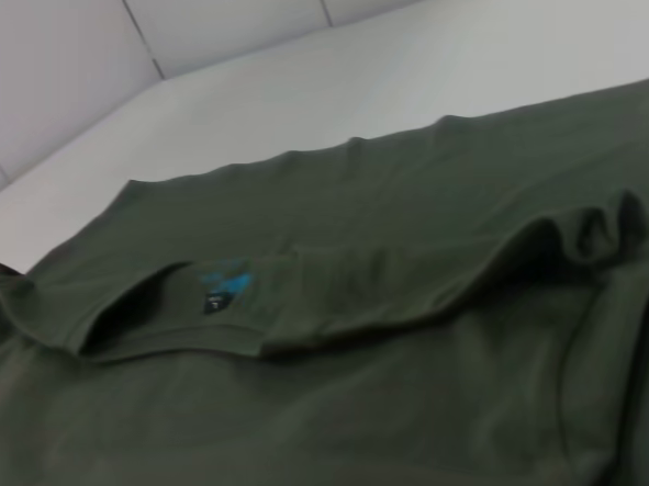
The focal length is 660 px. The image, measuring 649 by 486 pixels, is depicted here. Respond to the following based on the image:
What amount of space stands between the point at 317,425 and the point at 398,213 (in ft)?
0.596

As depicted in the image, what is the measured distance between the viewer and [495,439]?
24.0cm

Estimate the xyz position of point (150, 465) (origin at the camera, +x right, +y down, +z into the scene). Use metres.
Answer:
(-0.078, 0.101, 0.306)

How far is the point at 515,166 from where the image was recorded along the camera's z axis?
0.421m

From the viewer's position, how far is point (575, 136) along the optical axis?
1.389ft

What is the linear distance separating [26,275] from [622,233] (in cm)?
49.8

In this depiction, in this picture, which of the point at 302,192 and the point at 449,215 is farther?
the point at 302,192

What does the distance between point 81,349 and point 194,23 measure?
86.0cm

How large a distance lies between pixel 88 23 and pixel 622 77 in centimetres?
94.9

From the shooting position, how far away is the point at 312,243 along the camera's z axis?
44.1 cm

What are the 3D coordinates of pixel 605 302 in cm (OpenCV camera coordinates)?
(11.8, 2.5, 27.8)

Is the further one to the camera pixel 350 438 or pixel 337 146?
pixel 337 146

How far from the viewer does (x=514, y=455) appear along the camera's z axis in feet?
0.758

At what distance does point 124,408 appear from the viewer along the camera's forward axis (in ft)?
1.167

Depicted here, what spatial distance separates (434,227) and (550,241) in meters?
0.092

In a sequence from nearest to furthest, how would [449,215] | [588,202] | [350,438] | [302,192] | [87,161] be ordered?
[350,438] → [588,202] → [449,215] → [302,192] → [87,161]

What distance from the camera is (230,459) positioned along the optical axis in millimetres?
287

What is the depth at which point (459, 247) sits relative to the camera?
358 mm

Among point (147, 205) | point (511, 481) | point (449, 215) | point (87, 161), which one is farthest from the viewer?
point (87, 161)

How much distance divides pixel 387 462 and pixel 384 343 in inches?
2.83

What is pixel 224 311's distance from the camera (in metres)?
0.405

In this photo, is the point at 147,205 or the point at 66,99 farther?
the point at 66,99

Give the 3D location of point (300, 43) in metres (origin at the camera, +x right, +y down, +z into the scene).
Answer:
(-0.038, -0.316, 1.054)
